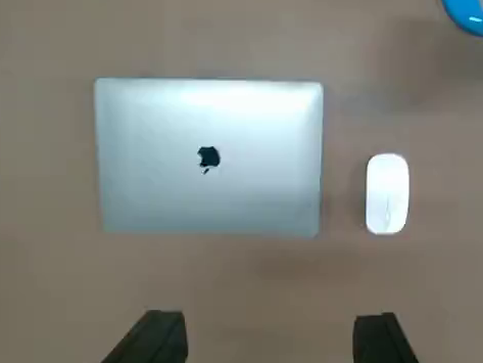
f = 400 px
Side to side, the width of the white mouse located at (388, 194) is about 0.06 m.
The distance from the camera to the shut MacBook located at (210, 157) comes out to 0.54 m.
Measured point to point, the shut MacBook located at (210, 157) and the white mouse located at (388, 194) are 0.25 m apart.
Based on the photo, the length of the white mouse located at (388, 194) is estimated at 0.11 m.
